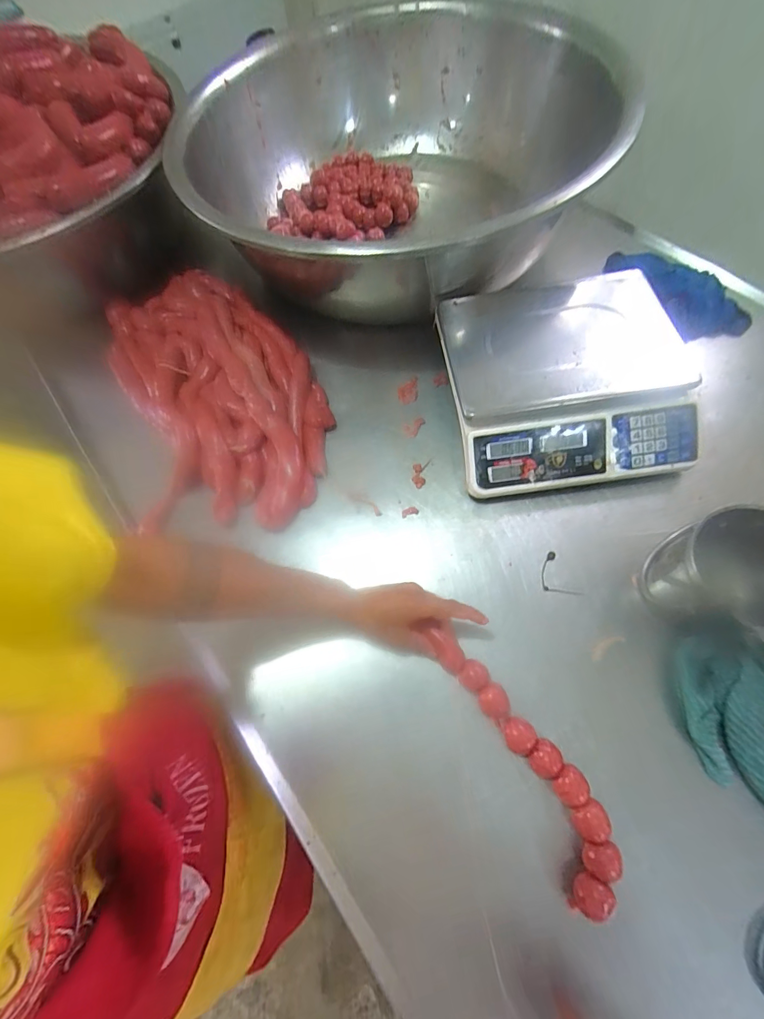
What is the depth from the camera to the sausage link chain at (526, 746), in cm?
45.3
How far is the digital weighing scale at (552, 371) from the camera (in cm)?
60.9
